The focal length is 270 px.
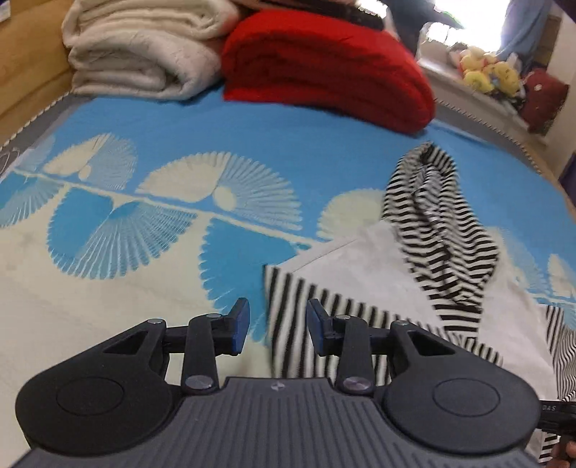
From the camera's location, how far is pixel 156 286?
1.034 ft

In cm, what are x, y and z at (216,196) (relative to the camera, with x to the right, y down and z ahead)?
(-10.3, -7.0, 41.8)

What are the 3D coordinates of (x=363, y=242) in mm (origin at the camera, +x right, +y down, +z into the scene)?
(128, 3, 403)

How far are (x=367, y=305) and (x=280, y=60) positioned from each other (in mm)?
561

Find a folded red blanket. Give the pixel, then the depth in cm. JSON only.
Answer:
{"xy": [324, 68], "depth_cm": 53.2}

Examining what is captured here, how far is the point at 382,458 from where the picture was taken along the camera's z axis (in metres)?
0.035

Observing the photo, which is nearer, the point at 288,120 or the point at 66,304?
the point at 66,304

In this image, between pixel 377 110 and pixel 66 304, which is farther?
pixel 377 110

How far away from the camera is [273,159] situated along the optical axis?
49.2cm

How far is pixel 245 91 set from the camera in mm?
613

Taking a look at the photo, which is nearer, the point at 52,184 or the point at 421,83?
the point at 52,184

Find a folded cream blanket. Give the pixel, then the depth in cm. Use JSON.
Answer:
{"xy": [144, 47], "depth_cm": 48.1}

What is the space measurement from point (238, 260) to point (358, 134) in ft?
1.461

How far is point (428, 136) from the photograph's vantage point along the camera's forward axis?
2.202 ft

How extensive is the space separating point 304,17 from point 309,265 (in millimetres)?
580

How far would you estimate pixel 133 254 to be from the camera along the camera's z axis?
0.336 meters

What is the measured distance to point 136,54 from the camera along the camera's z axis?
0.511 metres

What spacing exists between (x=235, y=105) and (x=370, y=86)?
337 millimetres

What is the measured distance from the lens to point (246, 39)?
484 mm
